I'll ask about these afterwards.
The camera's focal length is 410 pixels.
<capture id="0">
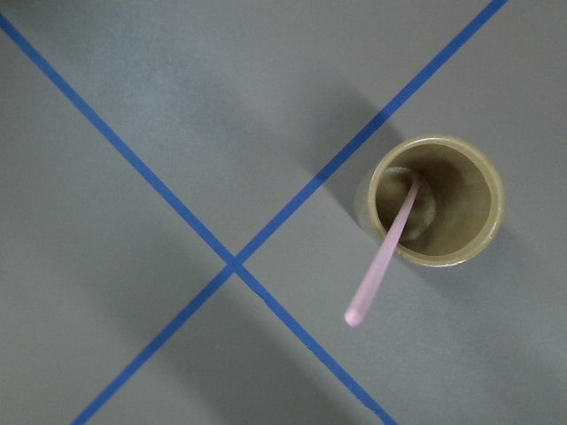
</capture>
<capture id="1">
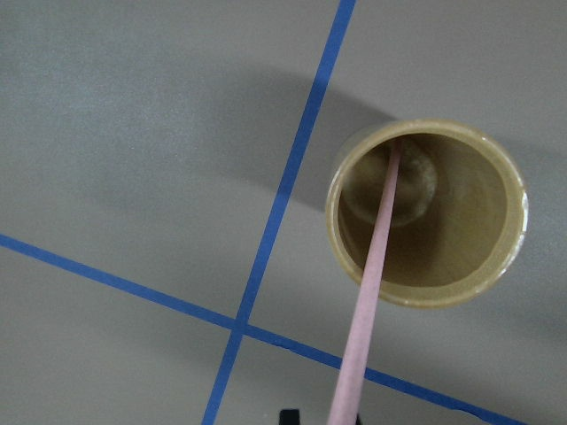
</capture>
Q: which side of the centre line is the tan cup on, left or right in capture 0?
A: Right.
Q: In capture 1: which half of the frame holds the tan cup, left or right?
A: Right.
